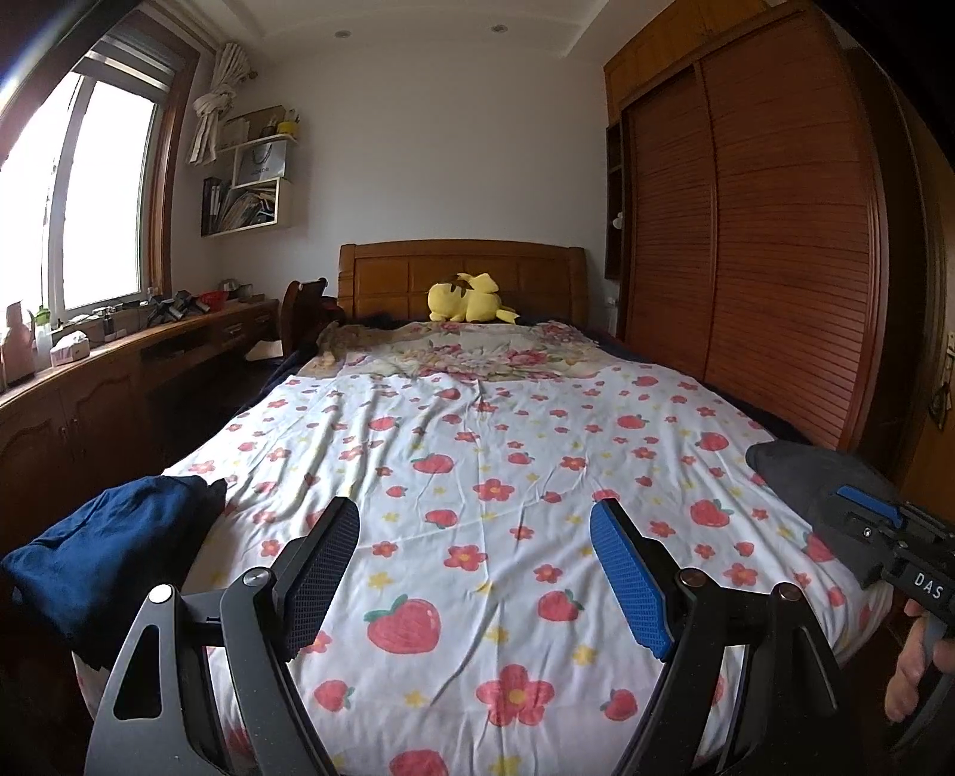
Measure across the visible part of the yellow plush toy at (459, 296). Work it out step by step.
Actual size ≈ 40.4 cm
Endpoints: (428, 296), (499, 298)
Apparent size = √((499 - 428)² + (298 - 296)²) = 71 px
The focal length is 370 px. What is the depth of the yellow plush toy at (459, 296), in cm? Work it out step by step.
Distance from the camera = focal length · actual size / apparent size = 370 · 40.4 / 71 = 210.5 cm
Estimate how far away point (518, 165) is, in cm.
193.1
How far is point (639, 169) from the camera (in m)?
1.57
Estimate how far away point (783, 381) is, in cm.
79.4
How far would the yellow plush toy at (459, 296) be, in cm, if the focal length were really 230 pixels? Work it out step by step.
Distance from the camera = focal length · actual size / apparent size = 230 · 40.4 / 71 = 130.9 cm
